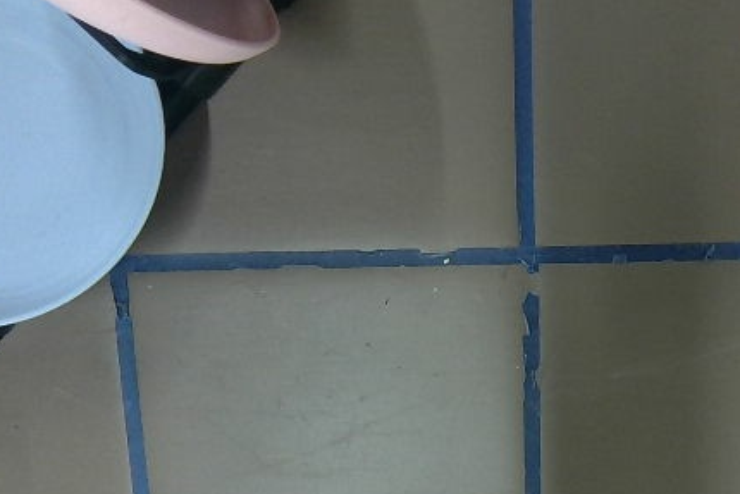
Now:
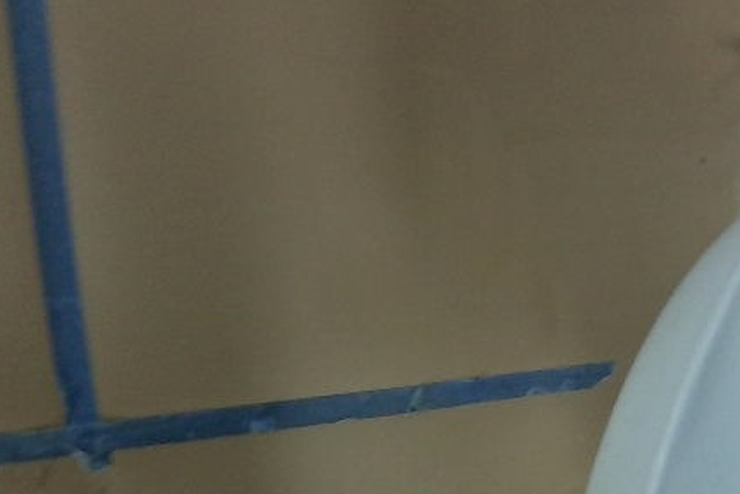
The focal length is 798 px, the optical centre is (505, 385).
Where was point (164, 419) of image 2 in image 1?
[568, 248]
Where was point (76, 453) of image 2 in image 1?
[522, 263]
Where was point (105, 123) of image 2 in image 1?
[558, 85]
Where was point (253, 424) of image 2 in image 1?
[614, 256]
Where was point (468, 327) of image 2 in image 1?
out of view
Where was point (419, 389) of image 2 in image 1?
[713, 245]
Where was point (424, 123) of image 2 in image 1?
[726, 82]
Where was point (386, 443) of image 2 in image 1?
[689, 278]
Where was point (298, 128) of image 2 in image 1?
[655, 86]
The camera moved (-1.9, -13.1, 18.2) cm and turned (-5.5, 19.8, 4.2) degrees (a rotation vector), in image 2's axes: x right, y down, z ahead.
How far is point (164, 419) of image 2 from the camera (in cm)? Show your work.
Match in image 1: (568, 248)
Lens distortion: small
Corrected for the turn = (568, 248) rotated by (5.5, -19.8, -4.2) degrees = (271, 166)
Shift in y = 166 - 419 = -253 px
Pixels from centre = 166 - 385 = -219 px
Depth = (focal length * move down - pixels from centre * move ahead) / shift = (798 * (-13.1) - (-219) * 18.2) / (-253) = (-10453.8 - (-3985.8)) / (-253) = -6468 / (-253) = 25.6 cm
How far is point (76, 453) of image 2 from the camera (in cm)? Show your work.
Match in image 1: (522, 263)
Lens distortion: small
Corrected for the turn = (522, 263) rotated by (5.5, -19.8, -4.2) degrees = (221, 183)
Shift in y = 183 - 453 = -270 px
Pixels from centre = 183 - 385 = -202 px
Depth = (focal length * move down - pixels from centre * move ahead) / shift = (798 * (-13.1) - (-202) * 18.2) / (-270) = (-10453.8 - (-3676.4)) / (-270) = -6777.4 / (-270) = 25.1 cm
